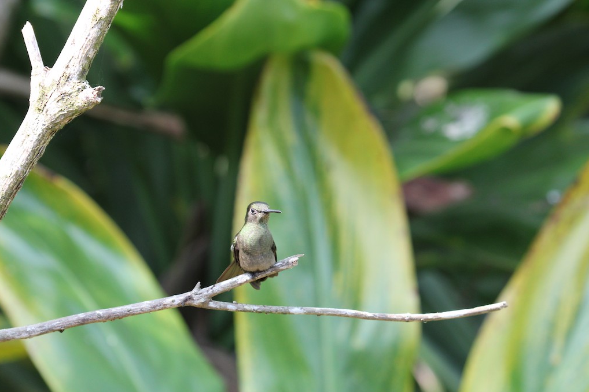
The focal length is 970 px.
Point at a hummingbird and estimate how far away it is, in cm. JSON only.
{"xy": [253, 244], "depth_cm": 79.7}
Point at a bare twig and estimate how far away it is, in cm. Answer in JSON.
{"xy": [190, 299], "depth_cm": 71.3}
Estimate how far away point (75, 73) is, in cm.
68.4
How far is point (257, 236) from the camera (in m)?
0.794
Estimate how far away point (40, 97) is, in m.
0.678
